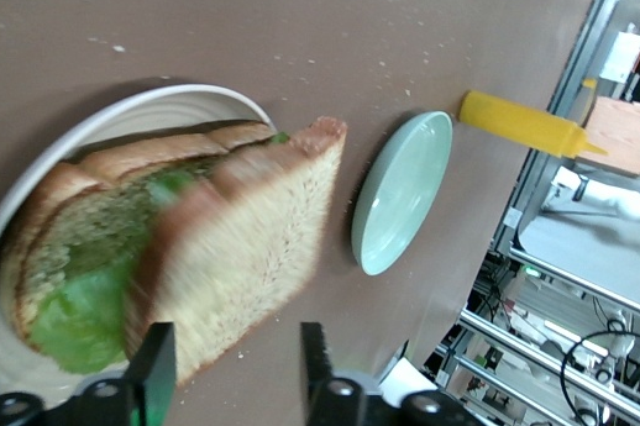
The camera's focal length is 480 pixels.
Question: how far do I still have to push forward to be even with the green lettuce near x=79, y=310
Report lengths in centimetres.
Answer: 4.0 centimetres

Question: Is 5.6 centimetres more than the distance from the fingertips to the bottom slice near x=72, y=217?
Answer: No

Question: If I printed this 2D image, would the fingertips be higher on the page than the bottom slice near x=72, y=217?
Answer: No

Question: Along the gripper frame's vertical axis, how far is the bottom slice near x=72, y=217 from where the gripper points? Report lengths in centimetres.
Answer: Up by 3.9 centimetres

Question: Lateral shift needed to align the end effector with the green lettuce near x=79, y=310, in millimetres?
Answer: Left by 70 millimetres

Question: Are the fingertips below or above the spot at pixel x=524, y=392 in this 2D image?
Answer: Above

